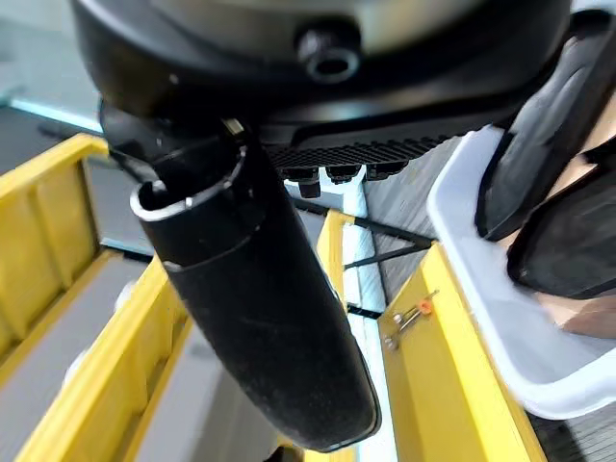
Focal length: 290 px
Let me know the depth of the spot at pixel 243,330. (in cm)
~6.4 cm
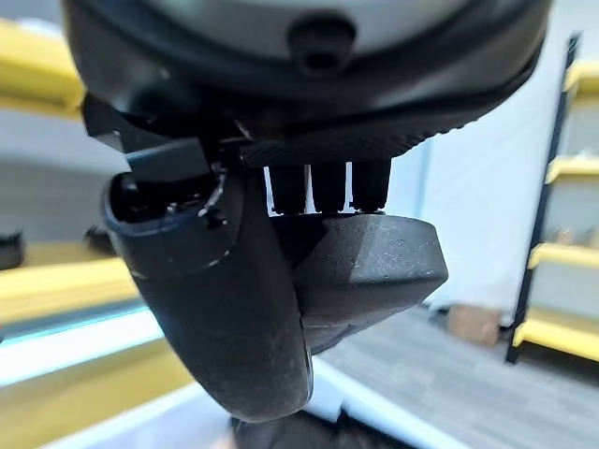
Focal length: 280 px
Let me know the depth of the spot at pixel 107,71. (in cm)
~4.9 cm
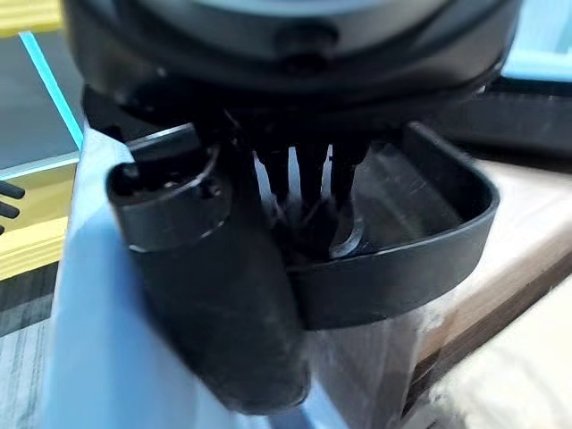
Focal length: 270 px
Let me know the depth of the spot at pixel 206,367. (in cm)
~7.4 cm
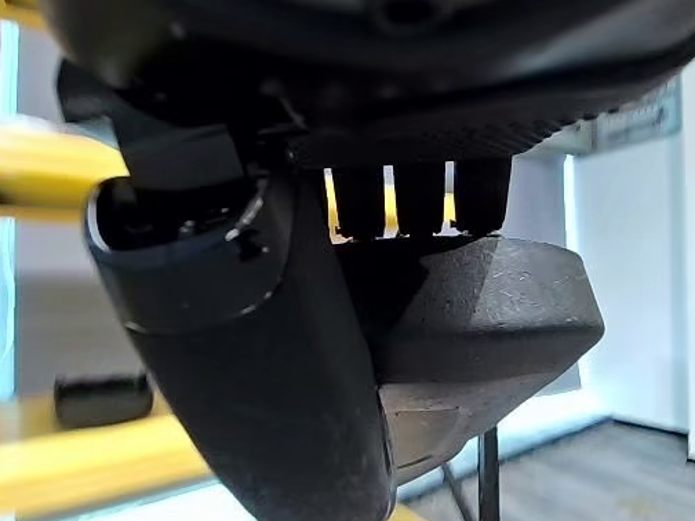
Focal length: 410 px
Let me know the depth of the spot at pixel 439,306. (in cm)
~8.7 cm
